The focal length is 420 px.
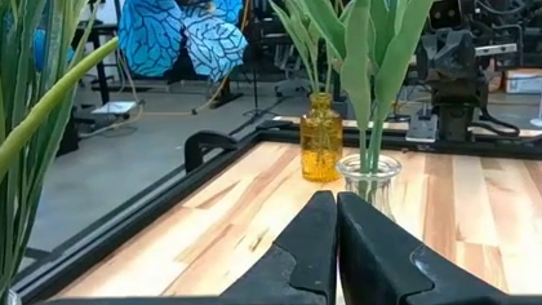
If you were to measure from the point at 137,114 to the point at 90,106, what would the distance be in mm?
492

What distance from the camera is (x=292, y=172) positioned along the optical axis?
0.683 m

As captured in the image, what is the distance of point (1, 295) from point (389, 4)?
23.8cm

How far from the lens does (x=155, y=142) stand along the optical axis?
3.944m

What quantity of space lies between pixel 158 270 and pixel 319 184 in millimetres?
277

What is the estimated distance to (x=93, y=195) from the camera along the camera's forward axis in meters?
2.917

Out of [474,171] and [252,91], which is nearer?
[474,171]

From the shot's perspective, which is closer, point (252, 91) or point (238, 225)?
point (238, 225)

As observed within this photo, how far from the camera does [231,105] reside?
502.8cm

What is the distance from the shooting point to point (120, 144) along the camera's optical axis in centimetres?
396.5

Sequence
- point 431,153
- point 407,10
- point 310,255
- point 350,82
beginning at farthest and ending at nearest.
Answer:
1. point 431,153
2. point 350,82
3. point 407,10
4. point 310,255

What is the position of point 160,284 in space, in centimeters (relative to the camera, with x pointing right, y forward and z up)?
(-10.8, 42.2, -13.0)

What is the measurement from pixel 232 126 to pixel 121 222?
373.8 cm

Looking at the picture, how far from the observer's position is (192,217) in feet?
1.816

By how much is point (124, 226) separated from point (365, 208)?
0.466 m

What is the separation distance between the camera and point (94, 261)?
463 mm

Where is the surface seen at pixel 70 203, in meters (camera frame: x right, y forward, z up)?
(-1.315, 2.829, -0.333)

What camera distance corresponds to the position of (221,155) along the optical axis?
73.5 centimetres

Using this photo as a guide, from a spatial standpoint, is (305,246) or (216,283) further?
(216,283)

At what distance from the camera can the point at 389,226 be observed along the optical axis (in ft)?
0.270

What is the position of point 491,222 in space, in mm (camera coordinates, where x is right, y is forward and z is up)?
(266, 491, -85)

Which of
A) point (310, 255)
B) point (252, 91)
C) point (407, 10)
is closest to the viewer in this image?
point (310, 255)

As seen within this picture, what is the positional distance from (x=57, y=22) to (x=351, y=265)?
15.1cm
